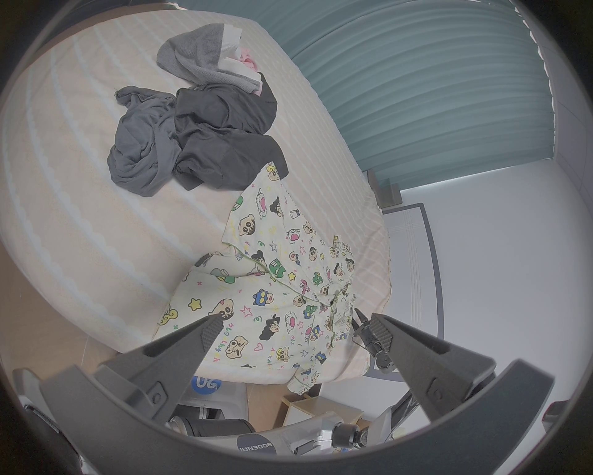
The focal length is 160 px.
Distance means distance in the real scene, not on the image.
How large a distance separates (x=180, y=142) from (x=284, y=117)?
0.465 m

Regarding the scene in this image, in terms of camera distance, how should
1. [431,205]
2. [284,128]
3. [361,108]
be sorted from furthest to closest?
1. [431,205]
2. [361,108]
3. [284,128]

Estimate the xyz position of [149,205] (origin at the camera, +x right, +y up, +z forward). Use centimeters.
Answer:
(-23.2, 5.2, 19.7)

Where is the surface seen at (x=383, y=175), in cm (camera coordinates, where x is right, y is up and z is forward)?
(98.4, 69.7, 159.7)

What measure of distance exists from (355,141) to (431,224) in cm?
105.9

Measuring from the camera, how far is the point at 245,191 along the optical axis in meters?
0.322

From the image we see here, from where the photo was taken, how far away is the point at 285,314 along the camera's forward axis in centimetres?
36.9

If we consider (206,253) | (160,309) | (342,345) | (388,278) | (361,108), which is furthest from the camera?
(361,108)

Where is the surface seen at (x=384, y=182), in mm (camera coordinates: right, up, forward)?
(1037, 639, 1663)

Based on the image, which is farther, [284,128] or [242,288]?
[284,128]

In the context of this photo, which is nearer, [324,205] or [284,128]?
[284,128]

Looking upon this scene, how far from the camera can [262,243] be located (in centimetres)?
36.0

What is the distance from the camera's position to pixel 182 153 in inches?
7.76

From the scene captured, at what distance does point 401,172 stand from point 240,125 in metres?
1.800

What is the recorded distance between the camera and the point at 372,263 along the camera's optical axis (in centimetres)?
84.5

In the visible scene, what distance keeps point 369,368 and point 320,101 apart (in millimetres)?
1814

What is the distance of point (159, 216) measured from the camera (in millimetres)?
208

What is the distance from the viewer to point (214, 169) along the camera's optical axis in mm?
236

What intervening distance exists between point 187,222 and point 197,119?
0.592ft

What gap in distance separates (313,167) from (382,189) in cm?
142.0

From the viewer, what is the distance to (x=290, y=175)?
49.0cm

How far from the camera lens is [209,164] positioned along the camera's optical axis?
8.91 inches
